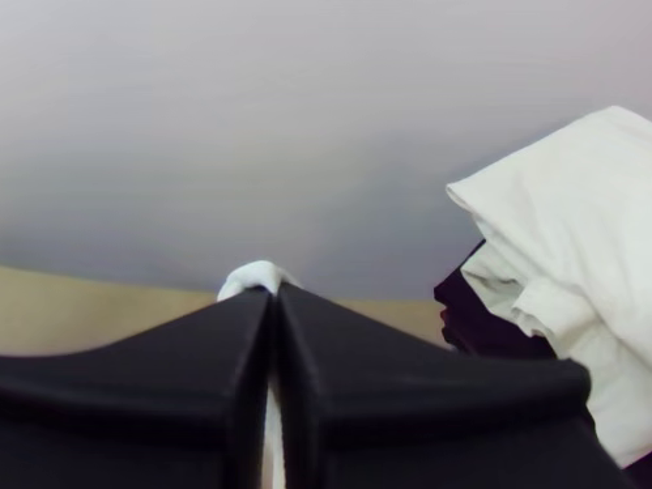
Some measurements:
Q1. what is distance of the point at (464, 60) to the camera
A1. 15.9 in.

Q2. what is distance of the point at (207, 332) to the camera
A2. 2.6 in.

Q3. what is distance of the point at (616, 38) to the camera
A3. 14.3 in.

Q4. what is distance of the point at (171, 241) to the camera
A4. 23.0 in.

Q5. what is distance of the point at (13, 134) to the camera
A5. 20.0 in.

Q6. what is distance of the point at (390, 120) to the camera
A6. 17.8 in.

